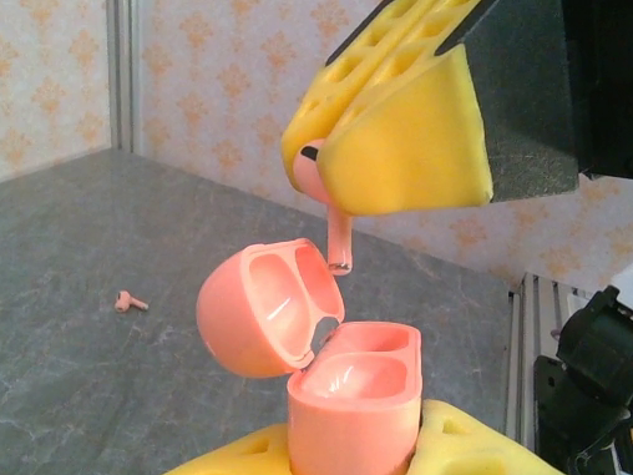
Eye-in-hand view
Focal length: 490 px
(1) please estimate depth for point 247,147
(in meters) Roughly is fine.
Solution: It's 0.84 m away.
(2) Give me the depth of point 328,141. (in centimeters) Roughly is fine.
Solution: Close to 10 cm.
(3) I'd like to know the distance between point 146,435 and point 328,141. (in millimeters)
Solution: My estimate is 357 mm.
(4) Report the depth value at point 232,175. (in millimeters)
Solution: Close to 869 mm.
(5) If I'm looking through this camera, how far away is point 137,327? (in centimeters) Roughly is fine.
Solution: It's roughly 49 cm from the lens.
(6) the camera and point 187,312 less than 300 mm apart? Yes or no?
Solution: no
